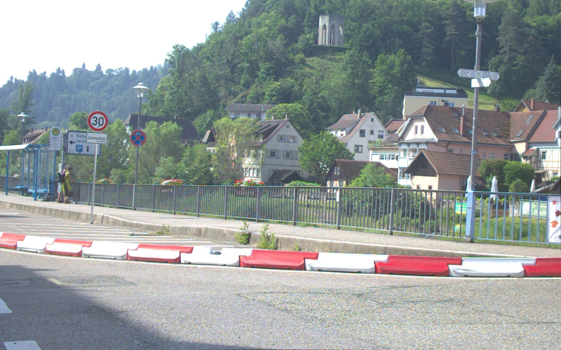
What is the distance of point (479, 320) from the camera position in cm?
944

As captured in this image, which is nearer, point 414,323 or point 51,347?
point 51,347

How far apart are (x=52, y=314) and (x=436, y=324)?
3566 mm

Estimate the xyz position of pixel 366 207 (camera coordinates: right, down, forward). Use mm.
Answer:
(1768, 727, 20074)

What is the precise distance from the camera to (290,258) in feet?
47.0

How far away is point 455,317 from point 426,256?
5.77 meters

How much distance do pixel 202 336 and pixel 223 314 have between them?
1.18 meters

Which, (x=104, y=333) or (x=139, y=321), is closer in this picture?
(x=104, y=333)

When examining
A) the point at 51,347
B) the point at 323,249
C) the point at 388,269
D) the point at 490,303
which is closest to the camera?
the point at 51,347

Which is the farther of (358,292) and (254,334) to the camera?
(358,292)

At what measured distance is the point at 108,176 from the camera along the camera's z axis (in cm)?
3914

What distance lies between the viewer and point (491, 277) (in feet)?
44.5

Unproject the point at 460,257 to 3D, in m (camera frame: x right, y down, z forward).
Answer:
(2.73, 1.28, 15.03)

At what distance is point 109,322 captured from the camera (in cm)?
910

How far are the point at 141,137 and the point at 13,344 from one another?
26926mm

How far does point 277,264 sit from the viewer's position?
1430cm

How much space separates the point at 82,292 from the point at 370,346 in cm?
429

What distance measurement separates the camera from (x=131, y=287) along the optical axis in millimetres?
11723

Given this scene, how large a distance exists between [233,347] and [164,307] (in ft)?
7.22

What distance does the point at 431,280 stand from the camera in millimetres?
13046

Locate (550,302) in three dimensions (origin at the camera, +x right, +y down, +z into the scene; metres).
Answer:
(2.92, 1.41, 10.78)

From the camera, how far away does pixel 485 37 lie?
17.1 m

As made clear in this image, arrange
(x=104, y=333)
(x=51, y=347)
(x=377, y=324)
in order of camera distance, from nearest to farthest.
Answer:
(x=51, y=347) < (x=104, y=333) < (x=377, y=324)
